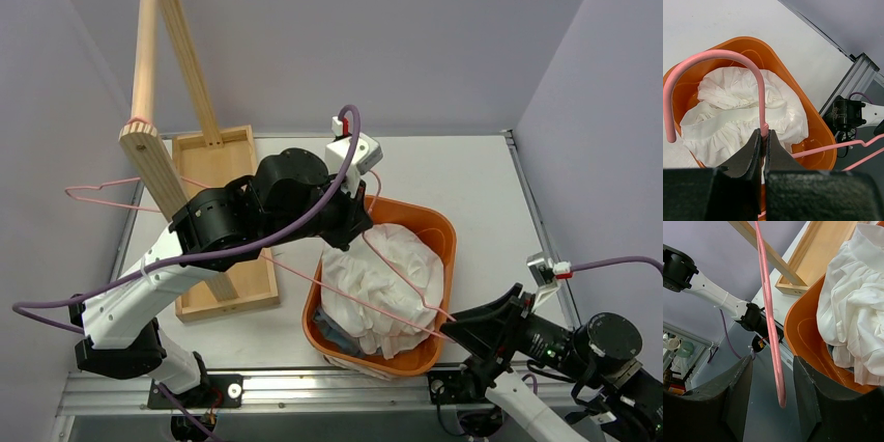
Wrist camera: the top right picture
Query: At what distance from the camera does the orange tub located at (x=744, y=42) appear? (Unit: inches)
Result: 17.7 in or so.
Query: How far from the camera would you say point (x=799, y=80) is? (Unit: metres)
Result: I'd estimate 0.638 m.
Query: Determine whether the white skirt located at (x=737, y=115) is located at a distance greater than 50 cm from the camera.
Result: No.
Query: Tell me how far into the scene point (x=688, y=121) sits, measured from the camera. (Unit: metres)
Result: The camera is 0.341 m from point (x=688, y=121).
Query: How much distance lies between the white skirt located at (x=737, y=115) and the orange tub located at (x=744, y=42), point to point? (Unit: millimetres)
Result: Estimated: 185 mm.
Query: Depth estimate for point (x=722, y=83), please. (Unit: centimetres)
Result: The depth is 44.0 cm.
